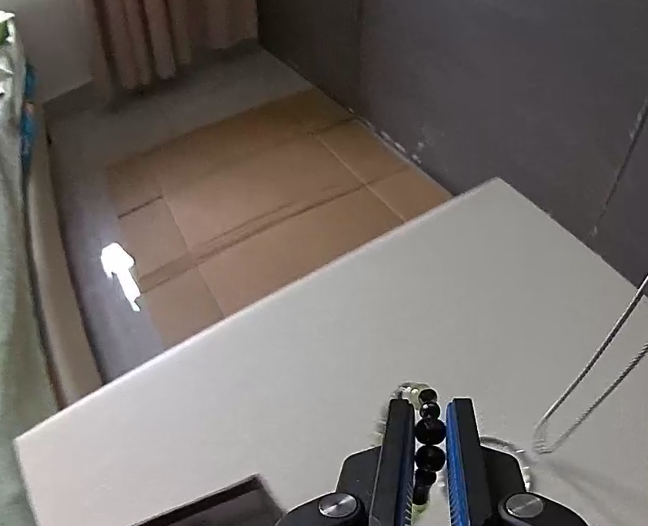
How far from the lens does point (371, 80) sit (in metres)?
1.122

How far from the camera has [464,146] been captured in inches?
36.35

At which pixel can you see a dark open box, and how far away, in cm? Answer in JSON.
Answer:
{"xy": [177, 517], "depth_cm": 18.1}

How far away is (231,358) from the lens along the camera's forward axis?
0.292 metres

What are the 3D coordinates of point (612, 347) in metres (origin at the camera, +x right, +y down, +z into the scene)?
(0.190, 0.056, 0.269)

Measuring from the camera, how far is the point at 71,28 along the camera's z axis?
125.2cm

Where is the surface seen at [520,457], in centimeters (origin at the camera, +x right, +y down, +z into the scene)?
(10.7, 11.0, 23.2)

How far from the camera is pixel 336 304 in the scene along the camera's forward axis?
31.5 centimetres

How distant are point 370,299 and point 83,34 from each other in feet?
4.613

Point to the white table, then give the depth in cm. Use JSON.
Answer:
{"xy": [269, 387], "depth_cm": 27.8}

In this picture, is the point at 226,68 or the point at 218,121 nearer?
the point at 218,121

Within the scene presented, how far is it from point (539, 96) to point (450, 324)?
574 millimetres

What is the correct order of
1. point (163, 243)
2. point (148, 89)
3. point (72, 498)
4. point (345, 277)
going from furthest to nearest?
1. point (148, 89)
2. point (163, 243)
3. point (345, 277)
4. point (72, 498)

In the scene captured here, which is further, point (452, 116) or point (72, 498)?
point (452, 116)

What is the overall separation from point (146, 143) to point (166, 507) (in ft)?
4.012

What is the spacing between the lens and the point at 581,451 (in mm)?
228

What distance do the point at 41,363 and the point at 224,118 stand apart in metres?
1.031

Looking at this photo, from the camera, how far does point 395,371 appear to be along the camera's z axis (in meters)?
0.278

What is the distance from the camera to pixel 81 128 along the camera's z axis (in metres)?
1.389
